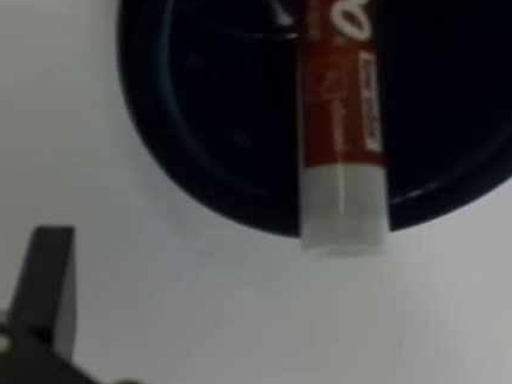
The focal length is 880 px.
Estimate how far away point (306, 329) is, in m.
0.339
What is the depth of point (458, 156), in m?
0.191
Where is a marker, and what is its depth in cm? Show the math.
Location: (344, 185)
Endpoints: (298, 49), (376, 48)
Span in the image = sqrt((376 - 298)^2 + (49 - 48)^2) = 78 px
True span: about 1.6 cm
Distance from the camera = focal length * true span / span in the image = 880 * 1.6 / 78 = 18.1 cm
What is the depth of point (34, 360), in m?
0.113
